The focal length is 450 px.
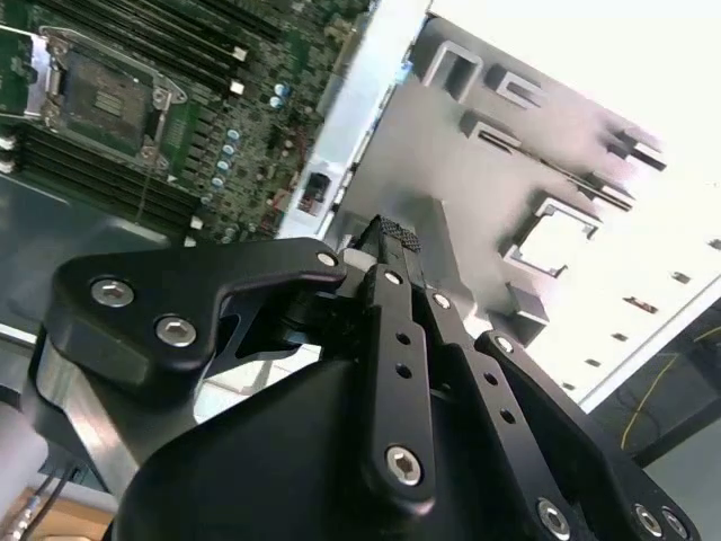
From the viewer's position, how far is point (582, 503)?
0.298 ft

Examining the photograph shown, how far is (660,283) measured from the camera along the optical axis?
408mm

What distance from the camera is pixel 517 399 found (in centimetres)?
10.9

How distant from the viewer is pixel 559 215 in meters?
0.356

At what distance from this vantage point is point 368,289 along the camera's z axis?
4.54 inches

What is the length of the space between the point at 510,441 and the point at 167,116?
33.5 centimetres

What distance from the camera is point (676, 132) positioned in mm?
336

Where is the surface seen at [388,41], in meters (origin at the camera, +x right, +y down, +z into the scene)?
(0.011, -0.083, 0.162)

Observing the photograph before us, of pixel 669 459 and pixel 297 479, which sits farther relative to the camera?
pixel 669 459

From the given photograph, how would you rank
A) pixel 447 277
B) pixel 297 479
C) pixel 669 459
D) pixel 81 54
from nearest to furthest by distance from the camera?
pixel 297 479, pixel 447 277, pixel 81 54, pixel 669 459

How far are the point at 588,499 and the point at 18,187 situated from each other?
43.0 cm

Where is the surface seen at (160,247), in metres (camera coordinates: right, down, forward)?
(-0.170, -0.017, 0.382)

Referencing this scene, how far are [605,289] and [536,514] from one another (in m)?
0.404

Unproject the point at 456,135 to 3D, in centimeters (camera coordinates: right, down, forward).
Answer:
(7.5, -10.0, 33.9)

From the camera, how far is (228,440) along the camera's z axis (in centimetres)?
6.4

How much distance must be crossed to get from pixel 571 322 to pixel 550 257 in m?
0.100

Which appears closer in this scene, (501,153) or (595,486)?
(595,486)

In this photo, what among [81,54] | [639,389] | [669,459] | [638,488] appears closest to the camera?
[638,488]

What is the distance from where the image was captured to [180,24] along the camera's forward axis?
0.974ft

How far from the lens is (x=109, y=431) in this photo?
0.212ft

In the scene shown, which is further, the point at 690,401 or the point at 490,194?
the point at 690,401

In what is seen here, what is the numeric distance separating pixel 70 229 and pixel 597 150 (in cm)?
42.7

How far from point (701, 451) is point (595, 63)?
1894mm
